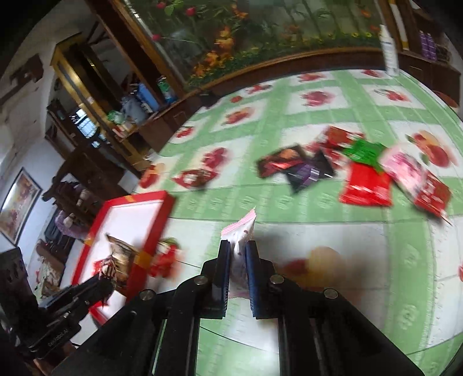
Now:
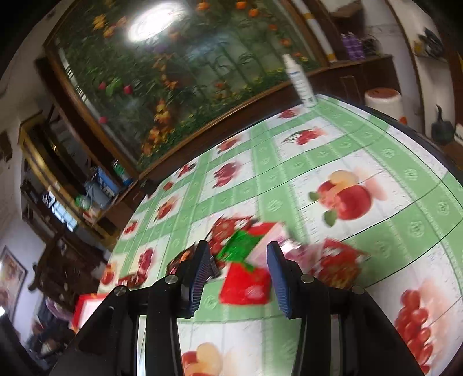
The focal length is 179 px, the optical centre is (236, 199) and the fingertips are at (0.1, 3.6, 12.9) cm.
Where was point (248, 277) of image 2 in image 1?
[377, 180]
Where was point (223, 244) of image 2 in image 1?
[344, 147]
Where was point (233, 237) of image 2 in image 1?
[357, 142]
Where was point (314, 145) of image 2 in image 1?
[402, 105]
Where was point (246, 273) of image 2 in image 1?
[375, 176]
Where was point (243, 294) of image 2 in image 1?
[371, 194]
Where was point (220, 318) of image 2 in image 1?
[340, 218]
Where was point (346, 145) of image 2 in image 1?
[428, 116]
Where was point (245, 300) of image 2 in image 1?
[372, 201]
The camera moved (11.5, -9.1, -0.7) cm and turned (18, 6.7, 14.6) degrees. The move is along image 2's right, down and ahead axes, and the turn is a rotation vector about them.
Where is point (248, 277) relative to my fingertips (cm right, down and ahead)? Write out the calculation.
Same point in image 1: (377, 180)
Lens distortion: too large to triangulate
Depth ≈ 17.9 cm
Right of the camera ≈ 1.3 cm
Down from the camera ≈ 8.4 cm
Offset = (right, down, depth) - fingertips = (1.3, 8.4, 17.9) - (0.1, 3.6, 12.9) = (1.2, 4.8, 5.0) cm
Would closing now pinch that exact spot? no
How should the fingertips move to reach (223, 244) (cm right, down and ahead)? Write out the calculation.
Same point in image 1: (344, 147)
Lens distortion: too large to triangulate
Depth ≈ 23.4 cm
Right of the camera ≈ -1.7 cm
Down from the camera ≈ 6.1 cm
Offset = (right, down, depth) - fingertips = (-1.7, 6.1, 23.4) - (0.1, 3.6, 12.9) = (-1.8, 2.5, 10.5) cm
Would closing now pinch that exact spot? no
